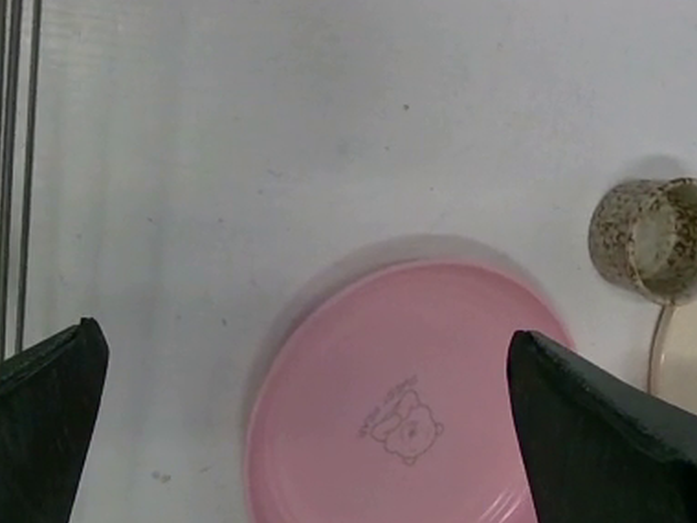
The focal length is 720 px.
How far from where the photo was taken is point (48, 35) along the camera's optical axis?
0.304 metres

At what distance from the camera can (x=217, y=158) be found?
33.9 centimetres

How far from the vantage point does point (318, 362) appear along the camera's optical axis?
0.369m

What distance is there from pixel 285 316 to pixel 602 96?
8.68 inches

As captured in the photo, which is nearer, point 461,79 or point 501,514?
point 461,79

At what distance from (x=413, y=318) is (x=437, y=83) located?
0.124 m

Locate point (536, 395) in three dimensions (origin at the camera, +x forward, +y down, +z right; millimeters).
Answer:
(132, 24, 34)

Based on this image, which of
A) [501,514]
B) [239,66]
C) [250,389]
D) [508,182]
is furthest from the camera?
[501,514]

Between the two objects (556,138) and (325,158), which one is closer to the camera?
(325,158)

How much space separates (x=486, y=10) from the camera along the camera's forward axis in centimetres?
37.6

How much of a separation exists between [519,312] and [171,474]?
207 mm

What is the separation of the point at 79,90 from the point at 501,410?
0.286 metres

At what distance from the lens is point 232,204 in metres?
0.345

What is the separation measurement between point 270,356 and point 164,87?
0.140m

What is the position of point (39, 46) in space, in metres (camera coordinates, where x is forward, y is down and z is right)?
(0.303, -0.092, -0.133)

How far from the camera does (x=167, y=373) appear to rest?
34.6 centimetres

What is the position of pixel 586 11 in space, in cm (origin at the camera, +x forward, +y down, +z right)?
(39.8, -13.8, 13.2)

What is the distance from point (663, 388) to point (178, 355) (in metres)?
0.304

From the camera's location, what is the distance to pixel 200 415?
35.4 cm

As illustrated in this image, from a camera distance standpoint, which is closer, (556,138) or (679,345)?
(556,138)

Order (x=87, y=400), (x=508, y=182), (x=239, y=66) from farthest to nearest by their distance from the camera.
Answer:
(x=508, y=182) > (x=239, y=66) > (x=87, y=400)

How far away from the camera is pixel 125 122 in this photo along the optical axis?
1.053 ft

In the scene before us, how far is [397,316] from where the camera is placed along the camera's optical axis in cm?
38.0
